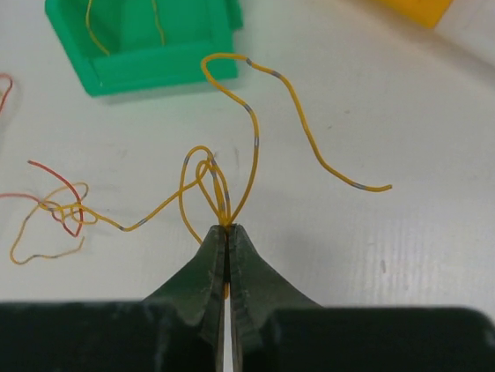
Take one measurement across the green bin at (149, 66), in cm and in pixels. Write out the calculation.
Real span ≈ 12.5 cm
Edge pixels: (56, 34), (233, 34)
Span in the image = 233 - 56 = 177 px
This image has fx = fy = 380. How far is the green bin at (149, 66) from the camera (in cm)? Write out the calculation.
Distance from the camera = focal length * real span / span in the image = 380 * 12.5 / 177 = 26.8 cm
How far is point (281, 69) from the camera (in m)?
0.291
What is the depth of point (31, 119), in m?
0.341
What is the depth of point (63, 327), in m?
0.031
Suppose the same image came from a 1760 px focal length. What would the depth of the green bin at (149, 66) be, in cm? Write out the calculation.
Distance from the camera = focal length * real span / span in the image = 1760 * 12.5 / 177 = 124.3 cm
